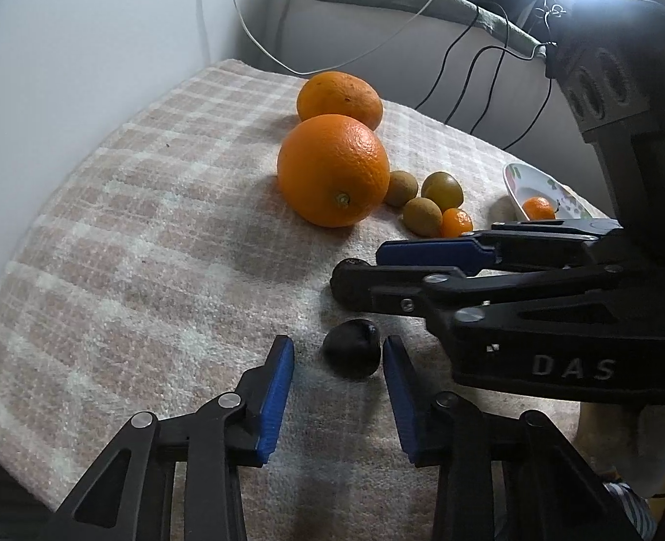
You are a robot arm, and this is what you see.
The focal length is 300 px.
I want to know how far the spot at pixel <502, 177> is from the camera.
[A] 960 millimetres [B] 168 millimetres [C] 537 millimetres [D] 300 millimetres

D

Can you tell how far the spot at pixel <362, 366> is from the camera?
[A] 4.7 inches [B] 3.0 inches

A

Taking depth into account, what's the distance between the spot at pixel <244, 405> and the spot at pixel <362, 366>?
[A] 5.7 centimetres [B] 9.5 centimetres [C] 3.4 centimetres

A

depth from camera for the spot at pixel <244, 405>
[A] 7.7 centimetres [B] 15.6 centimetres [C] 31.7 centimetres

A

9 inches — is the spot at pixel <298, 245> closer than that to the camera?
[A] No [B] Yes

B

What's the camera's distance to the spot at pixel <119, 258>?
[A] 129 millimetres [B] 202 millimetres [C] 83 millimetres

A

